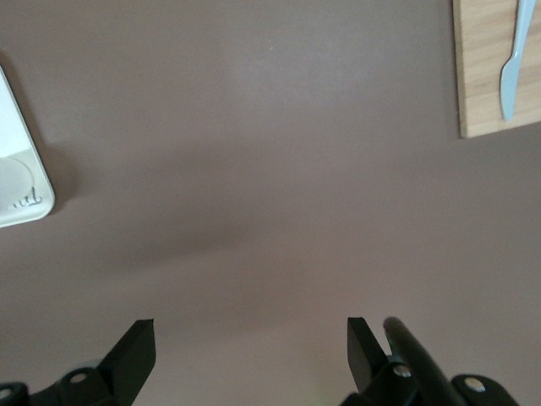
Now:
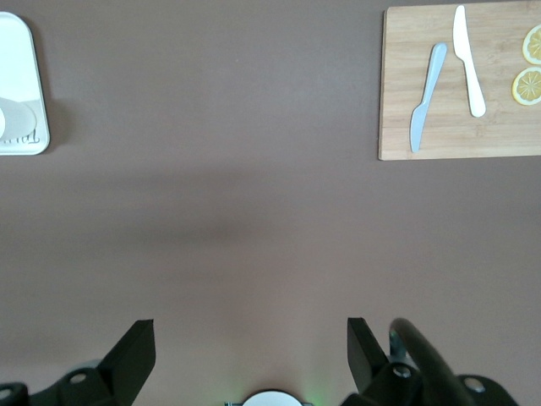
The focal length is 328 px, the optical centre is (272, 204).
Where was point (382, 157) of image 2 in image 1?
[468, 134]
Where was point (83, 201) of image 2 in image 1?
[111, 261]
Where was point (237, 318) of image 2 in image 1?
[319, 354]
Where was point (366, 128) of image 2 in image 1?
[443, 102]
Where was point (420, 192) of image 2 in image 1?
[516, 166]
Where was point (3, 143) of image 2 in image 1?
[0, 213]
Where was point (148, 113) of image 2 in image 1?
[170, 138]
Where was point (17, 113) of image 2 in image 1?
[6, 172]
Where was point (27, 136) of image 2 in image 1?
[25, 198]
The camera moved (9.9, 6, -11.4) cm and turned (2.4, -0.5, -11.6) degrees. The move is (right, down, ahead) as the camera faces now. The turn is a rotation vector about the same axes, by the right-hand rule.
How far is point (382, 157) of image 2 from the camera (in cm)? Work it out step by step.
Same point in image 1: (468, 134)
Lens distortion: small
With the camera's turn undone = (468, 134) rotated by (-2.4, 0.5, 11.6) degrees = (480, 189)
Disparity in x = 480 - 382 = 98 px
Pixels from centre = 480 - 272 = 208 px
Depth = (focal length * move right - pixels from centre * move ahead) / disparity = (328 * 9.9 - 208 * (-11.4)) / 98 = (3247.2 - (-2371.2)) / 98 = 5618.4 / 98 = 57.3 cm
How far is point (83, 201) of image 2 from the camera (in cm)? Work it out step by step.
Same point in image 1: (111, 261)
Lens distortion: small
With the camera's turn undone = (111, 261) rotated by (-2.4, 0.5, 11.6) degrees = (104, 241)
Disparity in y = 241 - 201 = 40 px
Pixels from centre = 241 - 204 = 37 px
Depth = (focal length * move down - pixels from centre * move ahead) / disparity = (328 * 6 - 37 * (-11.4)) / 40 = (1968 - (-421.8)) / 40 = 2389.8 / 40 = 59.7 cm
